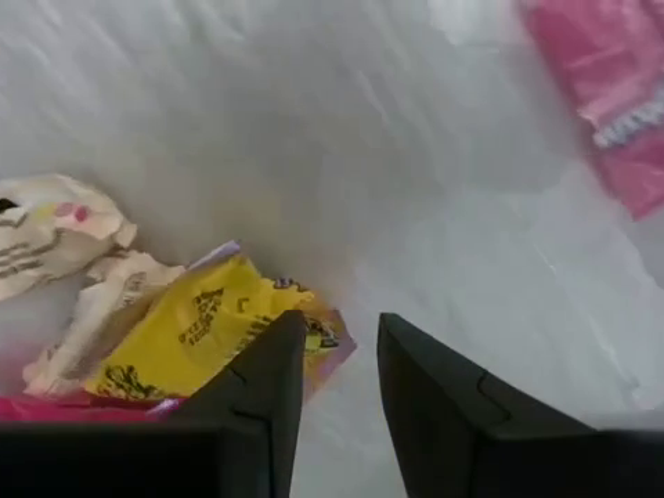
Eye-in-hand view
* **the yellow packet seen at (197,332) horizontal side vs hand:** left
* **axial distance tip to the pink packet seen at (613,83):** 0.8 cm
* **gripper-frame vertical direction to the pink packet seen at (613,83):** up
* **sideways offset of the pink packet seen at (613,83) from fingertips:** right 5.7 cm
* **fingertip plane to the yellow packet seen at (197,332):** 1.0 cm
